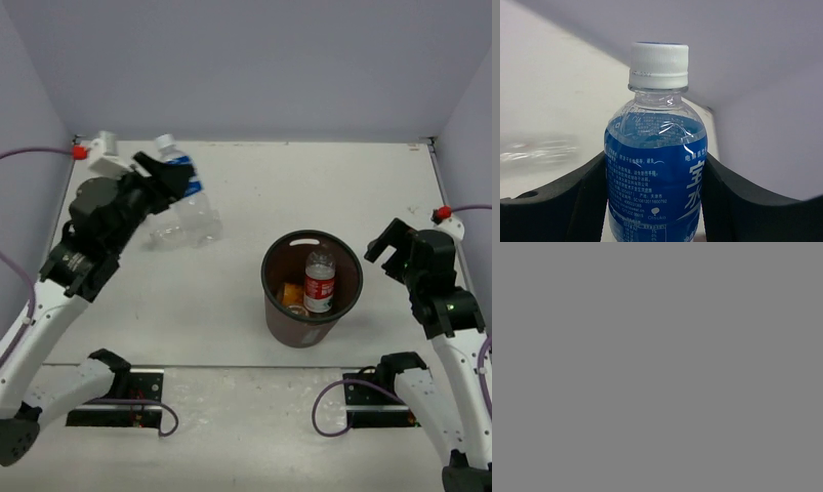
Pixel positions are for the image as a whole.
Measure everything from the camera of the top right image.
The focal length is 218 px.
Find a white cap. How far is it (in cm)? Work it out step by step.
Location: (657, 66)
Endpoints: (658, 89), (658, 43)
Apparent size = 89 − 43 = 46 px
Actual size ≈ 2.1 cm
Depth = focal length × actual size / apparent size = 218 × 2.1 / 46 = 10.0 cm
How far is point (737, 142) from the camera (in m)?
0.91
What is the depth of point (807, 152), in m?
0.73
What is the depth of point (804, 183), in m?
0.72
